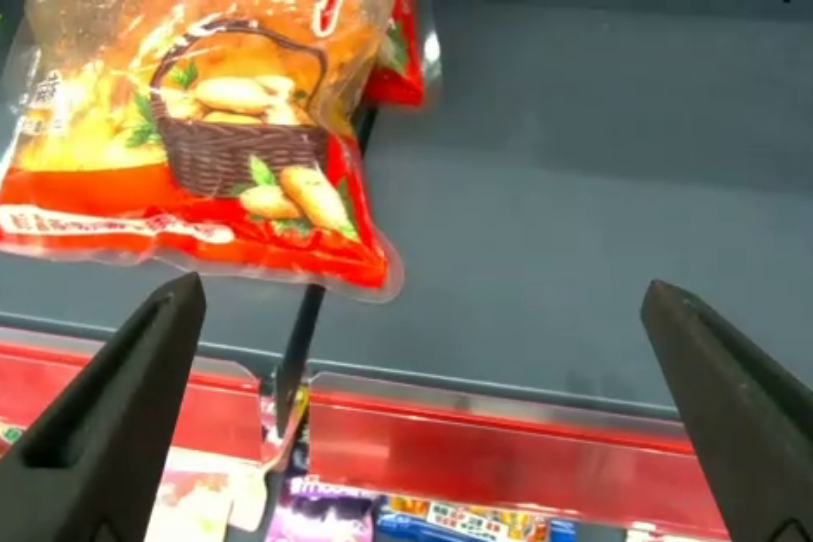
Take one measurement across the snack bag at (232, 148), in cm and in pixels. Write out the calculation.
Actual span ≈ 14.6 cm
Edge pixels: (4, 148), (357, 148)
Span in pixels = 357 - 4 = 353 px
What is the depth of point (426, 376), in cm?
19.8
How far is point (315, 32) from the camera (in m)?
0.214
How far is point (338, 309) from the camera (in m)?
0.215
